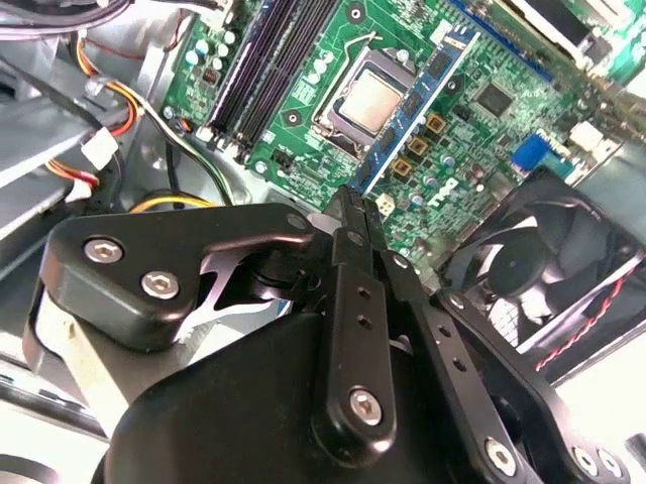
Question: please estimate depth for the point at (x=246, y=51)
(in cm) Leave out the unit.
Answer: 23.4

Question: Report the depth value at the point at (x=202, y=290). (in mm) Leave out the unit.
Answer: 98

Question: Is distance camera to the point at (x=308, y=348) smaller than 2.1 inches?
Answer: no

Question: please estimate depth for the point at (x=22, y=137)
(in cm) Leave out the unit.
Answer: 18.3

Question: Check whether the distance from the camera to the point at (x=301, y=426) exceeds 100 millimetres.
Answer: no

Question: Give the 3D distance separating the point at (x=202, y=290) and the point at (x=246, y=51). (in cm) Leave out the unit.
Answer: 18.4

